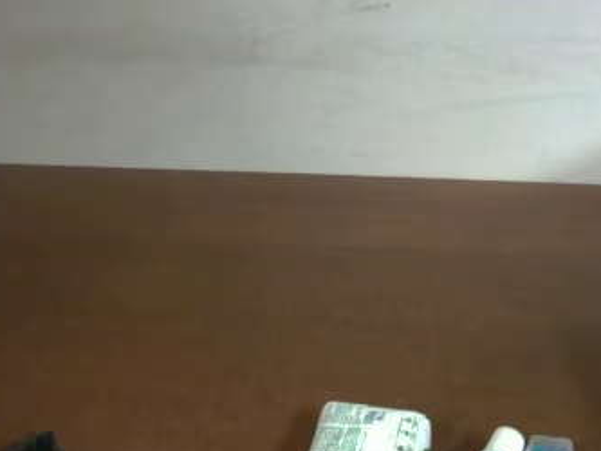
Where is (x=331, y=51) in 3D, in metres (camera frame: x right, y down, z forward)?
(0.031, -0.167, 0.571)

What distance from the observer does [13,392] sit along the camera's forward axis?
356 millimetres

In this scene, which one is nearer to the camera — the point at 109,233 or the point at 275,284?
the point at 275,284

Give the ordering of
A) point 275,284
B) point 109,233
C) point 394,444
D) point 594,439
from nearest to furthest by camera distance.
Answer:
1. point 394,444
2. point 594,439
3. point 275,284
4. point 109,233

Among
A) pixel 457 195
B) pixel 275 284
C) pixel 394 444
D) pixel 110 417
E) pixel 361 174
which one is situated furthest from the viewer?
pixel 361 174

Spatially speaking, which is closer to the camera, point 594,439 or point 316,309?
point 594,439

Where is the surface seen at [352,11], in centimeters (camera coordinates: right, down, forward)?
(5.0, -19.8, 55.1)

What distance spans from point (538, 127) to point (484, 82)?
2.89 inches

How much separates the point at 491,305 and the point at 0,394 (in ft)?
1.057

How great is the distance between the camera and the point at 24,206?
58.7cm

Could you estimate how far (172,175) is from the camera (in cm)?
64.2

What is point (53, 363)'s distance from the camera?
378mm

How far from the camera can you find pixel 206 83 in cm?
60.6

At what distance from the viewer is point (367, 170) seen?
62.4cm

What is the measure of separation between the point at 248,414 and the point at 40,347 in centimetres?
15.5

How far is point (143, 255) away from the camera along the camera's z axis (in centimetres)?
49.4

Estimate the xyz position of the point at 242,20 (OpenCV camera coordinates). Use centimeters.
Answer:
(-5.3, -19.3, 57.0)

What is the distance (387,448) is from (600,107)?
1.454 feet

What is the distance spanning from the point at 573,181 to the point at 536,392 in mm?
333

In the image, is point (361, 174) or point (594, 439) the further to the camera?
point (361, 174)

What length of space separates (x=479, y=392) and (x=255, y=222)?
271 millimetres

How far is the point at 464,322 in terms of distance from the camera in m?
0.397

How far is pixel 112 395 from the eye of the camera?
0.350 m
